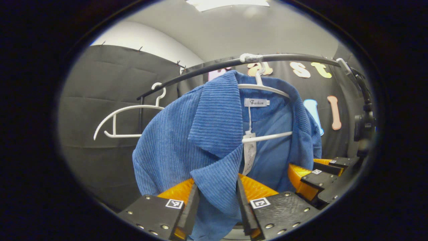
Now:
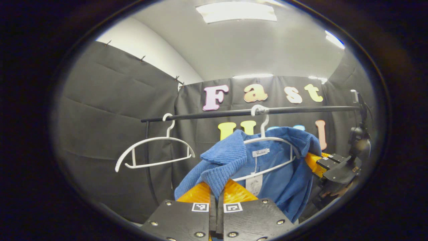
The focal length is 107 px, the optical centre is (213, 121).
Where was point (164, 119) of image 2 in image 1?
[153, 87]
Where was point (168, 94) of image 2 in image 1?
[170, 78]
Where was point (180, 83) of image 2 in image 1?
[181, 67]
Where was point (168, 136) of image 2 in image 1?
[157, 105]
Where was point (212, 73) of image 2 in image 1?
[216, 57]
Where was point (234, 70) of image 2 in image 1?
[237, 50]
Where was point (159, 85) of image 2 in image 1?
[160, 70]
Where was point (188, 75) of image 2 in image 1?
[190, 59]
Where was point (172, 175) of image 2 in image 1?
hidden
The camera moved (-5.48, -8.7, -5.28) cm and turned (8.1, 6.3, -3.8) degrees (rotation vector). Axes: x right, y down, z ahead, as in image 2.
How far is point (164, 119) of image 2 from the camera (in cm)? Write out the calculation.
In image 1: (153, 87)
Lens distortion: too large to triangulate
Depth ≈ 34.1 cm
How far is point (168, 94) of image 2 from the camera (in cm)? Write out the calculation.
In image 1: (170, 78)
Lens distortion: too large to triangulate
Depth ≈ 110.9 cm
